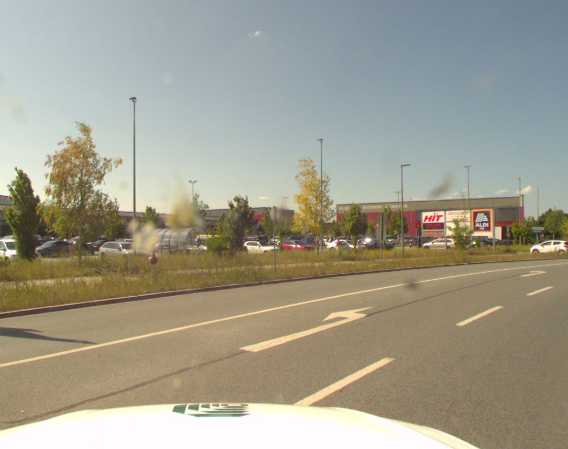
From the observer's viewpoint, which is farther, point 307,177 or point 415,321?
point 307,177

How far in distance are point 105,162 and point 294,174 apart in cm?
1603

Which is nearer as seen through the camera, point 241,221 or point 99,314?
point 99,314

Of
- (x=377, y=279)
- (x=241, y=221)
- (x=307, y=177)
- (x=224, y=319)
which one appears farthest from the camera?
(x=241, y=221)

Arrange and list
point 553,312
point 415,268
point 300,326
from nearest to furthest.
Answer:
point 300,326
point 553,312
point 415,268

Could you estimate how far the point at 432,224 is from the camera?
186 feet

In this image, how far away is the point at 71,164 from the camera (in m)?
18.1

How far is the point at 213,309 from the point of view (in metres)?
9.53

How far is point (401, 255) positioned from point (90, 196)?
1967 cm

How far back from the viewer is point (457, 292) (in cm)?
1318

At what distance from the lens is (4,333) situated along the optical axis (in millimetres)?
6841

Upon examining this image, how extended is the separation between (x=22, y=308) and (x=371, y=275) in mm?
13720

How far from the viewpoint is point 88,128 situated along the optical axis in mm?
18494

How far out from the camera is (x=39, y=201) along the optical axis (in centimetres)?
2234

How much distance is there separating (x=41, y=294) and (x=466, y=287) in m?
11.6

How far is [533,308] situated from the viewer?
10500 mm

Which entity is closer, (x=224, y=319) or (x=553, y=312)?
(x=224, y=319)

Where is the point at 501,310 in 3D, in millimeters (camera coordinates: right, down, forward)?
(4171, 1685, 10069)

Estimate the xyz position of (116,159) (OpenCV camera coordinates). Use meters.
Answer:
(-7.41, -2.85, 19.48)

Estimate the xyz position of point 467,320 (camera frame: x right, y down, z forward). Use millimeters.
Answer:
(3080, 1645, 8708)

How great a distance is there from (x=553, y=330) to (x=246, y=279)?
9132 millimetres

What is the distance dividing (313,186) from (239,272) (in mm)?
17208

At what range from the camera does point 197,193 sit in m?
51.1
